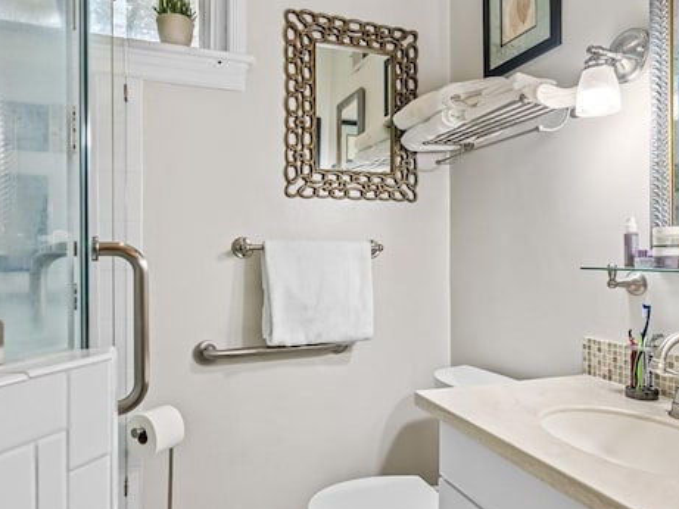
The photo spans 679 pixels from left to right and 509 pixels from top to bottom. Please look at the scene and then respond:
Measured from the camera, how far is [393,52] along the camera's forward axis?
1931 millimetres

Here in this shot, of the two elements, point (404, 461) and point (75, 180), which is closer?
point (75, 180)

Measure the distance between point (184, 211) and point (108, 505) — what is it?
3.75ft

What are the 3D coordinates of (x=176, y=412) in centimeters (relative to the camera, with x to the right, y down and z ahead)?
(-48, 46, 148)

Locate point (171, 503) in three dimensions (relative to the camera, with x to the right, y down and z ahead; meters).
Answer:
(-0.51, 0.77, 1.54)

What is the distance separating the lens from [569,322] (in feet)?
4.51

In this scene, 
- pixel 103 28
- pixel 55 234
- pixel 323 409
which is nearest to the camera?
pixel 55 234

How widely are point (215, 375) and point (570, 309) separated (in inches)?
43.7

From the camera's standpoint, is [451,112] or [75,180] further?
[451,112]

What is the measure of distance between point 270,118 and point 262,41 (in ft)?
0.84

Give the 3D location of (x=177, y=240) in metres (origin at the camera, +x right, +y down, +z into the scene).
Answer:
(-0.51, -0.04, 1.63)

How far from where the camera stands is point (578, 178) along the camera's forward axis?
1.35m

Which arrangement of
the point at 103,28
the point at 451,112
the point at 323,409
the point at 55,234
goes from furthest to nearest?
the point at 323,409, the point at 451,112, the point at 103,28, the point at 55,234

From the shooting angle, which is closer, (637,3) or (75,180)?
(75,180)

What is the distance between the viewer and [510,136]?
1613mm

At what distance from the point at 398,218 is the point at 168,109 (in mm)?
870

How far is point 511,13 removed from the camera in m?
1.63

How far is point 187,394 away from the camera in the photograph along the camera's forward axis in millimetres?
1621

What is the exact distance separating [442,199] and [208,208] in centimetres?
89

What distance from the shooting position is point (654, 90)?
112cm

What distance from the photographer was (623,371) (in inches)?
46.2

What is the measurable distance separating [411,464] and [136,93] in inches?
63.2

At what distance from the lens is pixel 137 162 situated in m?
1.58
